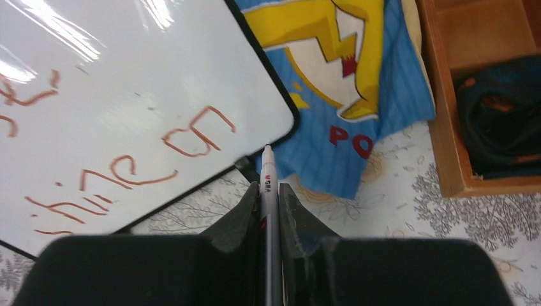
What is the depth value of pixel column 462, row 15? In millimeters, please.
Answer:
240
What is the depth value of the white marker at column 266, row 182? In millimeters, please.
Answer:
144
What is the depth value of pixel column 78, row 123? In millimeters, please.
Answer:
201
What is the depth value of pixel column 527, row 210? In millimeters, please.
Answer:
198
